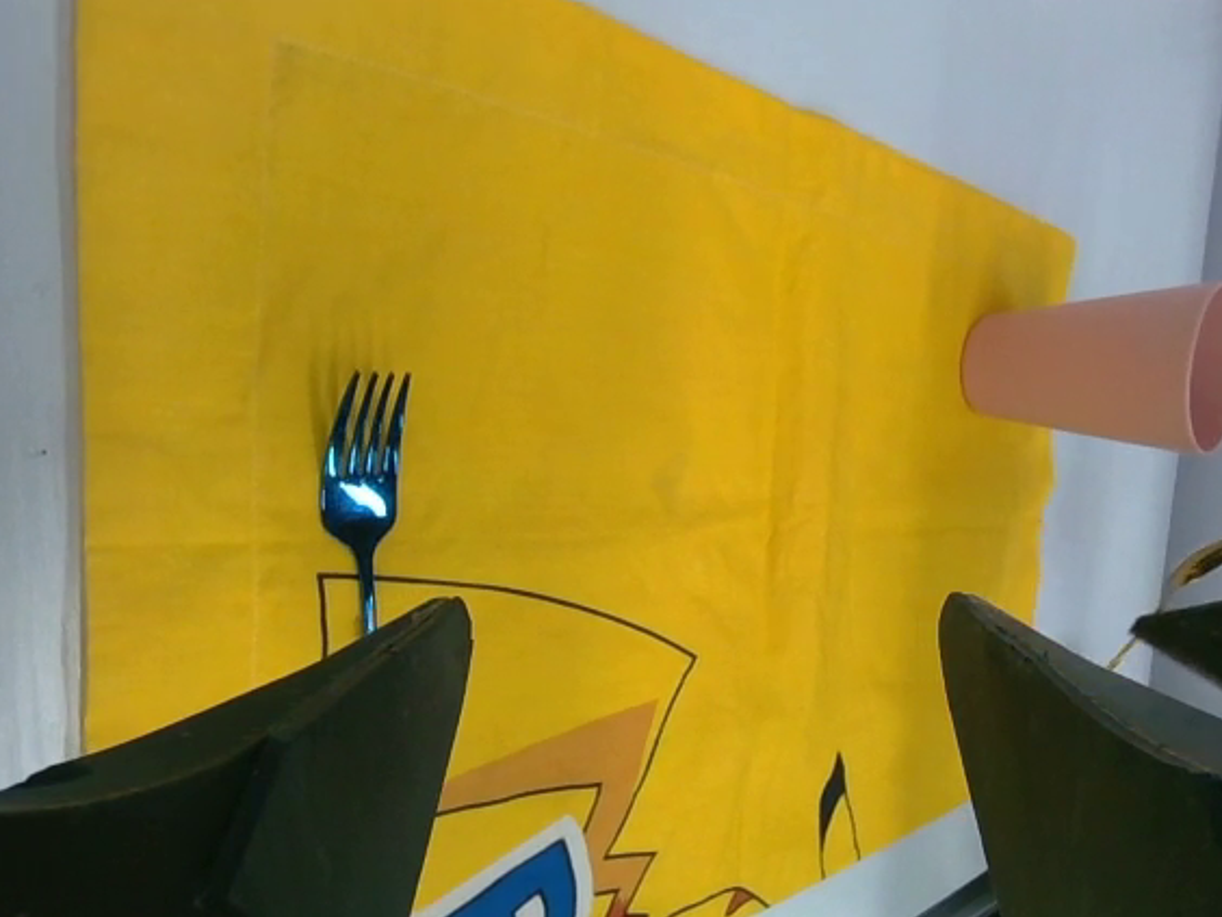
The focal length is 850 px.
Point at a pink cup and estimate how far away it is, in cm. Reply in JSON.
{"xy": [1140, 369], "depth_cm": 41.3}
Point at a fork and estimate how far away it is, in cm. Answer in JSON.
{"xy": [360, 471], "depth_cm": 26.1}
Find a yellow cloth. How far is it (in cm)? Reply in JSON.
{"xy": [700, 482], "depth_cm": 36.2}
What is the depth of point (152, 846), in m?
0.07
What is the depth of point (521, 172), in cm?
28.7
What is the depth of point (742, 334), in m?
0.37
